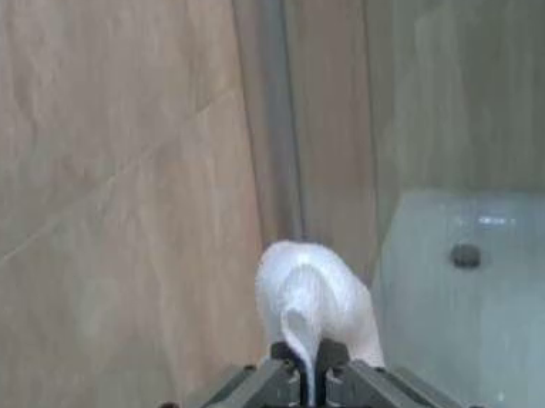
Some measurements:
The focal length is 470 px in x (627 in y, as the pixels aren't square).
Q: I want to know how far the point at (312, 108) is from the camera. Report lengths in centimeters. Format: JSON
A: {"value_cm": 50.6}
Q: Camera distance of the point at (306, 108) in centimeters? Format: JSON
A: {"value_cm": 50.6}
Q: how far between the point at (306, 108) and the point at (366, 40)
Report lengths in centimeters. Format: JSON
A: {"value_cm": 8.8}
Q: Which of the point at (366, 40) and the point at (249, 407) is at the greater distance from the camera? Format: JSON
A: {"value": "point at (366, 40)"}
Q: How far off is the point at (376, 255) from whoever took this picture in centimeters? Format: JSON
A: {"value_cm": 56.6}
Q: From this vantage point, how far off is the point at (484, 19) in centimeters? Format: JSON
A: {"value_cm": 45.2}
